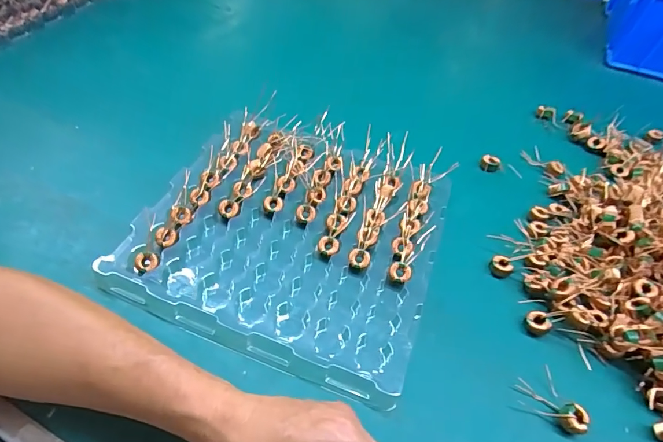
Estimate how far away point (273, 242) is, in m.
0.399
